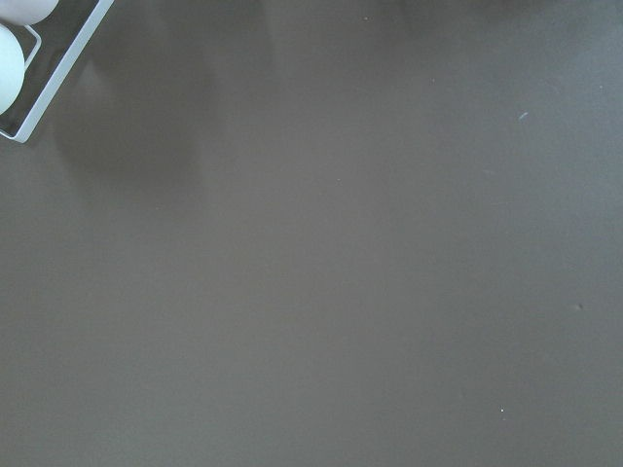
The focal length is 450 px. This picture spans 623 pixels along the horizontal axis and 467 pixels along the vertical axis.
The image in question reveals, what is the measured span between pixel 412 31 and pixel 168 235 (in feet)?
0.887

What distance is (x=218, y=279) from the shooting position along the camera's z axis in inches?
14.98

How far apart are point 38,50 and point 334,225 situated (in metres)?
0.294

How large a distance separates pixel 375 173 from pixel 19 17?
0.282 m

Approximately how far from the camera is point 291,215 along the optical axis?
1.253 feet

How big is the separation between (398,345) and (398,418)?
6.0cm

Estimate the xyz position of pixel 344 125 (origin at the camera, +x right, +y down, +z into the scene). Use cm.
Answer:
(2.7, -9.4, 38.4)

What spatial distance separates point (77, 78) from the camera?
0.386 metres

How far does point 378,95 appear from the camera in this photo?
38.5 centimetres

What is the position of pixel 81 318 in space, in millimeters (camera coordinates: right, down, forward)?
(-194, 69, 379)

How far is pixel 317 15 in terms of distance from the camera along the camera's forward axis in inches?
15.24

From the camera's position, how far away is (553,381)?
37.8 centimetres

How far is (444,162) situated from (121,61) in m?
0.288

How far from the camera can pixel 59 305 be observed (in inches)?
14.95

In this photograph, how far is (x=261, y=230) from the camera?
0.382 metres

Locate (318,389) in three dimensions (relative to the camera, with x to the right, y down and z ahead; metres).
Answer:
(0.006, 0.128, 0.378)

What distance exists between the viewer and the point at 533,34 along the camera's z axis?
38.7 centimetres

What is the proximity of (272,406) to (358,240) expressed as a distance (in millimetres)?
156
